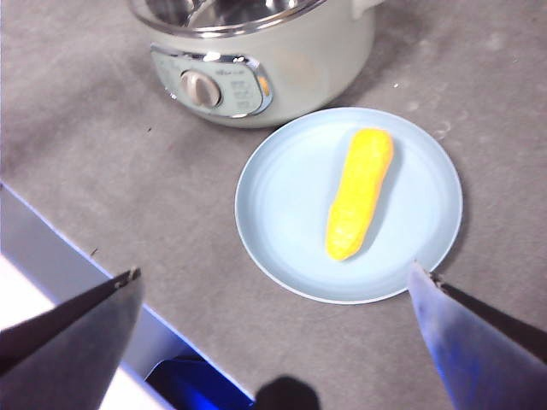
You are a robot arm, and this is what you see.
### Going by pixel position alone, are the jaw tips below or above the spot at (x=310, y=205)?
below

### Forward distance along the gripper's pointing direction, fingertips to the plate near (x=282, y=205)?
about 232 millimetres

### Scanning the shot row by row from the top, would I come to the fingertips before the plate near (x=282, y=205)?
no

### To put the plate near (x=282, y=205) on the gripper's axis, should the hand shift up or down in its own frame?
down

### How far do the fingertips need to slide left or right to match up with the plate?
right by 3 millimetres

